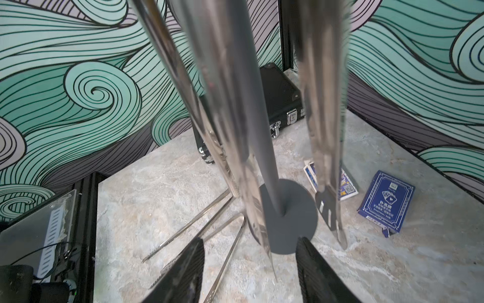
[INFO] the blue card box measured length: 9.7 cm
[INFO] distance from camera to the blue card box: 31.2 cm
